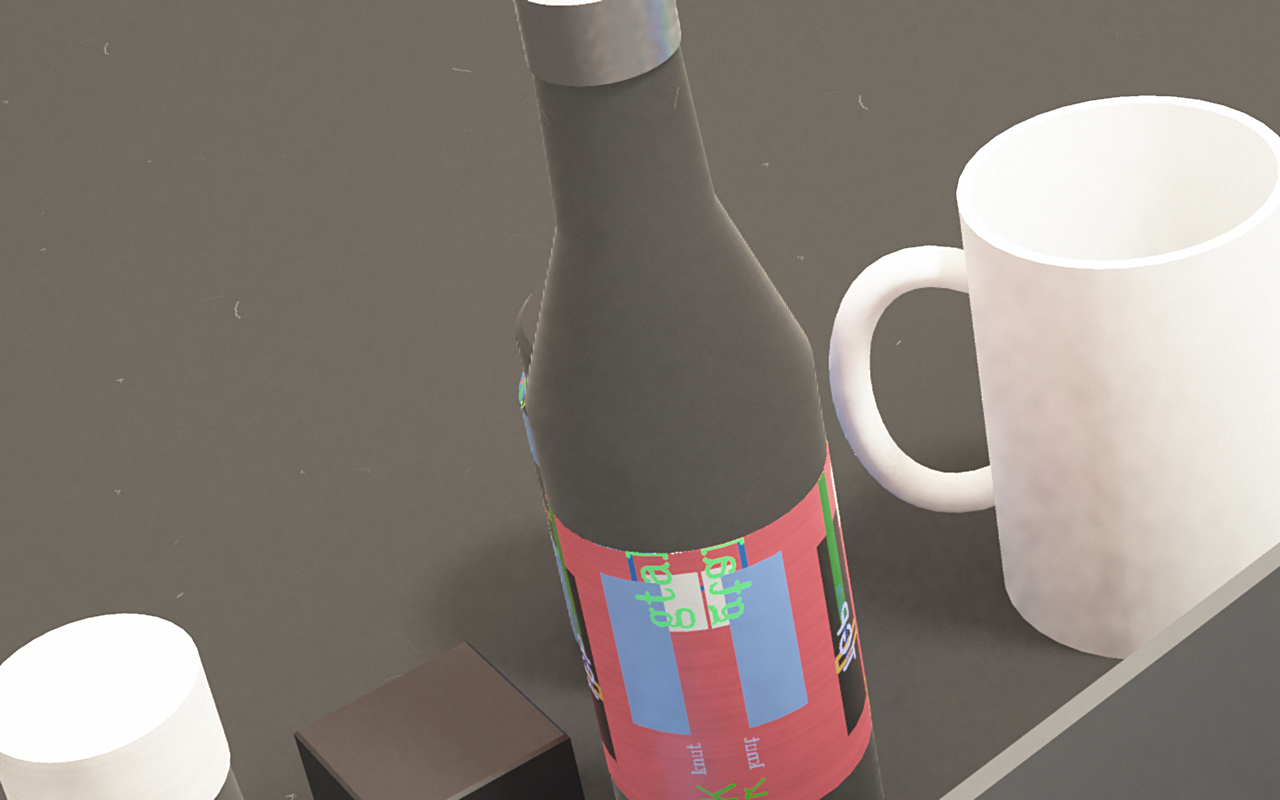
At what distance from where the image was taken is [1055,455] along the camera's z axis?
2.225ft

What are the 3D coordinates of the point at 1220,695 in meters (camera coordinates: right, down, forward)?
(0.109, 0.055, 0.538)

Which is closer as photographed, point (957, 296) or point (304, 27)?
point (957, 296)

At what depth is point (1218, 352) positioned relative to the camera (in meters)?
0.66

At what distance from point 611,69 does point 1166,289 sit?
168mm

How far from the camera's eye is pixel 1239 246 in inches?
25.34

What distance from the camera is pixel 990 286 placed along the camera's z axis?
666mm

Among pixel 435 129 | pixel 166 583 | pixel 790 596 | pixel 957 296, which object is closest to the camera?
pixel 790 596

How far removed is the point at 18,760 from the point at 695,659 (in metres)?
0.24

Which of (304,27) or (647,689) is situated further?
(304,27)

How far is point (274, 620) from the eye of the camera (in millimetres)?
776

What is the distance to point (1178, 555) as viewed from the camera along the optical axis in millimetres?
684

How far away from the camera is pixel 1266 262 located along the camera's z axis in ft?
2.14

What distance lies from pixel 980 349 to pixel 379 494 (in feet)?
0.67

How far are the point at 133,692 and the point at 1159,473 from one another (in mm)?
347

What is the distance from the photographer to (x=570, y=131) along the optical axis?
54.5cm

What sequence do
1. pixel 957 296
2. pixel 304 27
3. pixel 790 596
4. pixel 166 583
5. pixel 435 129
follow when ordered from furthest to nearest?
pixel 304 27 > pixel 435 129 > pixel 957 296 > pixel 166 583 > pixel 790 596

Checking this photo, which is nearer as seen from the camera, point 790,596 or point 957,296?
point 790,596

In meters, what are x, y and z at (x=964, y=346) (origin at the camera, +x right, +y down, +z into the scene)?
(0.093, -0.015, 0.829)

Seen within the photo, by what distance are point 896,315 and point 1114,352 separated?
198mm

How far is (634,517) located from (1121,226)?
200 mm

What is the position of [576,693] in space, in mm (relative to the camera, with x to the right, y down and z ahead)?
(-16, 74, 729)

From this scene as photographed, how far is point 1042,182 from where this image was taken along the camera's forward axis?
0.71 metres
